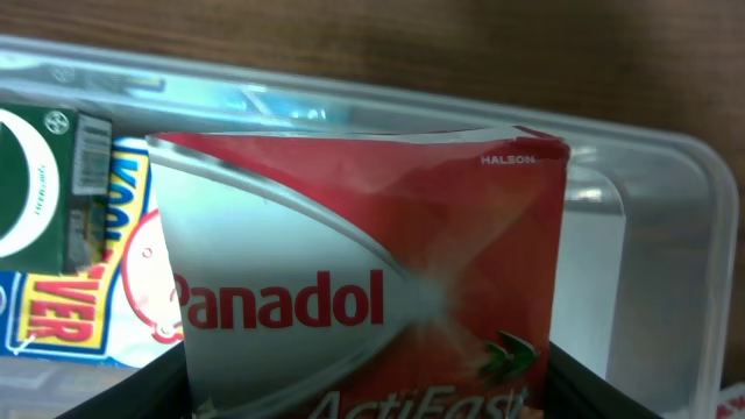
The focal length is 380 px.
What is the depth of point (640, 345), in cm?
20.9
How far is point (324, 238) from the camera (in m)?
0.060
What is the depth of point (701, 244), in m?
0.210
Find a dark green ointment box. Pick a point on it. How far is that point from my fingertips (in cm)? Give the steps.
Where the fingertips would meet: pixel (368, 346), depth ≈ 9.5 cm
Dark green ointment box: pixel (55, 140), depth ≈ 13.8 cm
Ahead = object depth − fingertip depth = 13.8 − 9.5 = 4.3 cm
Right of the fingertips ≈ -11.5 cm
Down from the fingertips ≈ -6.0 cm
Distance = √(ahead² + right² + down²) = √(4.3² + (-11.5)² + (-6.0)²) = 13.7 cm
